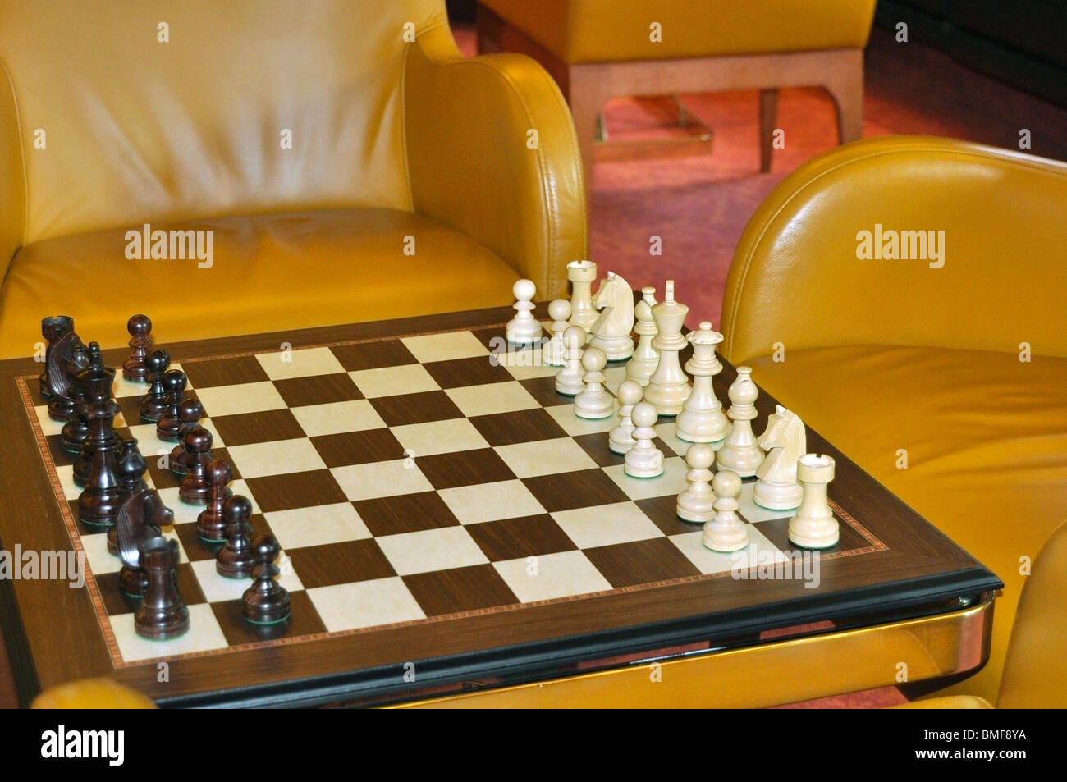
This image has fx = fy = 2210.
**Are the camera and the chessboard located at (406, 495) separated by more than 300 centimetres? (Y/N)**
N

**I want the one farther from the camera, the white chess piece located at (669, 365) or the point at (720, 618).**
white chess piece located at (669, 365)

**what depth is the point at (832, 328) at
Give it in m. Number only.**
1.745

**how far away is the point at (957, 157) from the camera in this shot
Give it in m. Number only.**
1.747

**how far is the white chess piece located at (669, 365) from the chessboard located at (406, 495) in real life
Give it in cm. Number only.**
24.3

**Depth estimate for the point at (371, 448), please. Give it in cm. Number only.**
146.2

